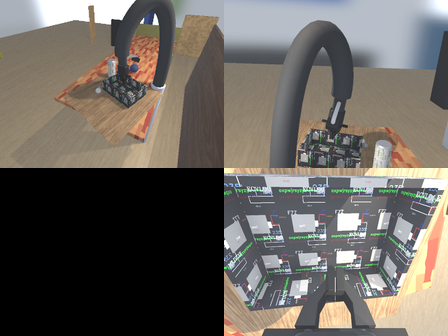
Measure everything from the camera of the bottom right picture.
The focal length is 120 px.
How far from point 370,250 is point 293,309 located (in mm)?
226

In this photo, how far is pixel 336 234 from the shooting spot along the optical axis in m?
0.20

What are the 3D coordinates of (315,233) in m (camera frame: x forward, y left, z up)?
(0.189, 0.032, 0.028)

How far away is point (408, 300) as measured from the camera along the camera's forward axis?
5.171 feet

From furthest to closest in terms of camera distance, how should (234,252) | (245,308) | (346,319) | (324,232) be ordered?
(346,319)
(245,308)
(324,232)
(234,252)

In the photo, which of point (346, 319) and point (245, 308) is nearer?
point (245, 308)

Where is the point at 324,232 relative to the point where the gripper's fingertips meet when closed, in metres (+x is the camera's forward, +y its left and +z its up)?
(0.052, 0.016, 0.054)

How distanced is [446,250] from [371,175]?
143.2 cm

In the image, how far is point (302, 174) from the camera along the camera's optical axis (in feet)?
0.49

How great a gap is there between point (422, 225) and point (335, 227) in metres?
0.11

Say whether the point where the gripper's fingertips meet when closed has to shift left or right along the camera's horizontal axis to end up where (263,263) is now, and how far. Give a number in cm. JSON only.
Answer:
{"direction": "left", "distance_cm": 12.0}

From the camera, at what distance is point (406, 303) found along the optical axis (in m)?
1.61

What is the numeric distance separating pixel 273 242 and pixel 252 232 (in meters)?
0.03

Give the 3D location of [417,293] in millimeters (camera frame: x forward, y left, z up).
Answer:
(1514, -998, -511)

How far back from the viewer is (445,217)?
974 millimetres

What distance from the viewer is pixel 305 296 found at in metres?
0.18

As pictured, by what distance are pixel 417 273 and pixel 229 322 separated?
1.470 feet

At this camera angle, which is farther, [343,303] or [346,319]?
[346,319]

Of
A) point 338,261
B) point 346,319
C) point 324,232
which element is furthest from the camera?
point 346,319

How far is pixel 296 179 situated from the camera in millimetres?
94

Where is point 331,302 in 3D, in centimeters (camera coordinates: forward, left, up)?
(18.4, 0.7, -7.5)

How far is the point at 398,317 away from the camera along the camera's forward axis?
1787 mm

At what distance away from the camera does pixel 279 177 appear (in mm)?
92

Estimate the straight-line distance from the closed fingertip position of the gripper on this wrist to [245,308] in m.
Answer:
0.26

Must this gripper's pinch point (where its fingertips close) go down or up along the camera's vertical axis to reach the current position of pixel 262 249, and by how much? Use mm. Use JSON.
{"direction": "up", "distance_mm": 27}

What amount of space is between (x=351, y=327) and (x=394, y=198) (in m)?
1.99

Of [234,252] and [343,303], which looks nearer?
[234,252]
